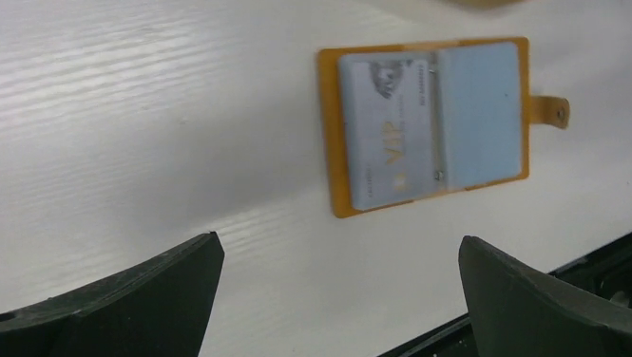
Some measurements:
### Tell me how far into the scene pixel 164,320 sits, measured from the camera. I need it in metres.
0.108 metres

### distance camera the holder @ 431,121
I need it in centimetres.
26.8 centimetres

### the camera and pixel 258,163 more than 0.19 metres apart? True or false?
true

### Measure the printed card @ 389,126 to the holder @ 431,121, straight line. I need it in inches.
1.3 inches

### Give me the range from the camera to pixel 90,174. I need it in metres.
0.225 metres

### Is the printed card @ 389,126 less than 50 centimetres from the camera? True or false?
true

